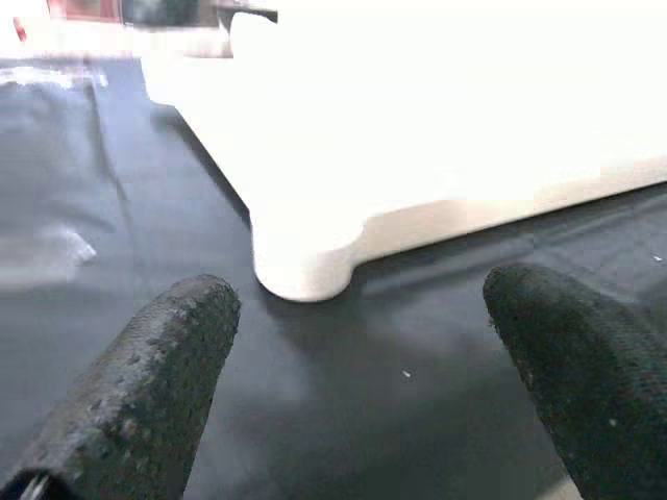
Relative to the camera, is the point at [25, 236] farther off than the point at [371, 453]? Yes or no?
yes
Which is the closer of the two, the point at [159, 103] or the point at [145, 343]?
the point at [145, 343]
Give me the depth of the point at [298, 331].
16.9 centimetres
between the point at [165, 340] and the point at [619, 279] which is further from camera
the point at [619, 279]
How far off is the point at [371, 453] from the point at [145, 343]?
9.5 centimetres
